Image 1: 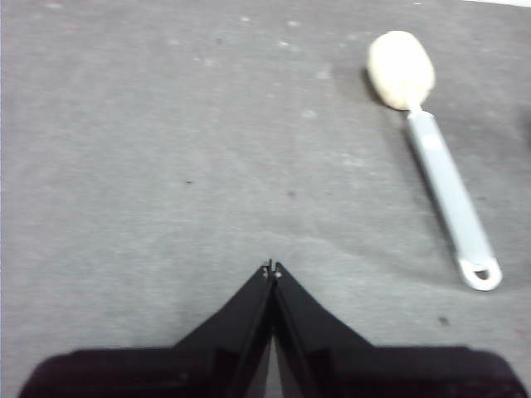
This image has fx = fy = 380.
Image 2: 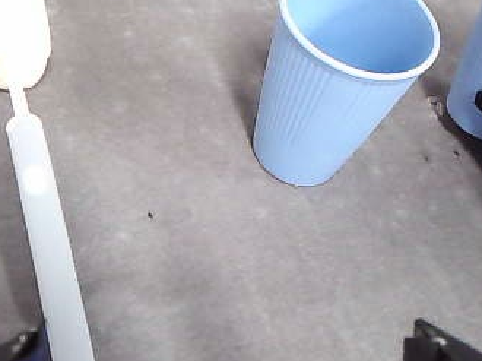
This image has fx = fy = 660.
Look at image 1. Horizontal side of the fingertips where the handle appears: right
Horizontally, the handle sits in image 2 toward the left.
